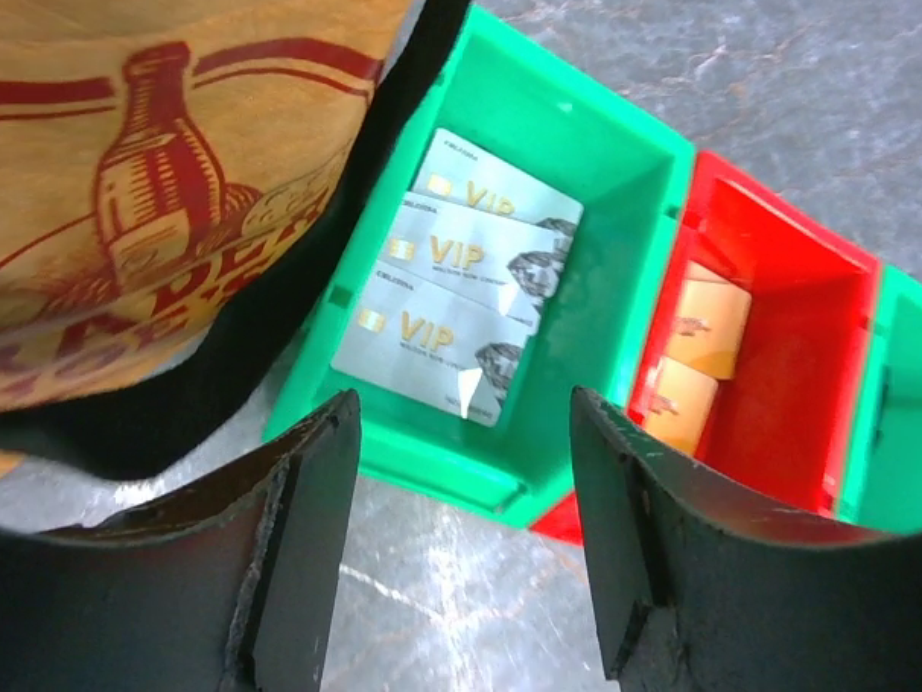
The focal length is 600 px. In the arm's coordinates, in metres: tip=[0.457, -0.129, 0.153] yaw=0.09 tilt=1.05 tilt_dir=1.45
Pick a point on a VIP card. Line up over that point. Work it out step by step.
VIP card: at (498, 262)
Spot straight below the gripper: (381, 411)
Error right in the image: about 0.060 m
Error up in the image: about 0.073 m
Image right, in the arm's axes = (cos(yaw), sin(yaw)) = (cos(0.09), sin(0.09)) = (0.996, 0.090)
Image up, in the arm's axes = (-sin(yaw), cos(yaw)) = (-0.090, 0.996)
Move = error right * image right + error up * image up = 0.060 * (0.996, 0.090) + 0.073 * (-0.090, 0.996) = (0.053, 0.078) m
New position = tip + move = (0.457, -0.129) + (0.053, 0.078) = (0.510, -0.051) m
Distance to move = sqrt(0.053^2 + 0.078^2) = 0.094 m
Lined up before moving (within 0.02 m)? 0.094 >= 0.02, so no
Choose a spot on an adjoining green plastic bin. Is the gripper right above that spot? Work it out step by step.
Adjoining green plastic bin: at (504, 95)
Spot straight below the gripper: (381, 411)
Error right in the image: about 0.044 m
Error up in the image: about 0.133 m
Image right, in the arm's axes = (cos(yaw), sin(yaw)) = (cos(0.09), sin(0.09)) = (0.996, 0.090)
Image up, in the arm's axes = (-sin(yaw), cos(yaw)) = (-0.090, 0.996)
Move = error right * image right + error up * image up = 0.044 * (0.996, 0.090) + 0.133 * (-0.090, 0.996) = (0.032, 0.136) m
New position = tip + move = (0.457, -0.129) + (0.032, 0.136) = (0.489, 0.007) m
Distance to move = sqrt(0.032^2 + 0.136^2) = 0.140 m
Lined up (within 0.02 m)? 0.140 >= 0.02, so no
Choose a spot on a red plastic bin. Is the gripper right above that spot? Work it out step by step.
Red plastic bin: at (778, 426)
Spot straight below the gripper: (381, 411)
Error right in the image: about 0.199 m
Error up in the image: about -0.008 m
Image right, in the arm's axes = (cos(yaw), sin(yaw)) = (cos(0.09), sin(0.09)) = (0.996, 0.090)
Image up, in the arm's axes = (-sin(yaw), cos(yaw)) = (-0.090, 0.996)
Move = error right * image right + error up * image up = 0.199 * (0.996, 0.090) + (-0.008) * (-0.090, 0.996) = (0.199, 0.010) m
New position = tip + move = (0.457, -0.129) + (0.199, 0.010) = (0.656, -0.119) m
Distance to move = sqrt(0.199^2 + 0.010^2) = 0.199 m
Lined up (within 0.02 m)? 0.199 >= 0.02, so no
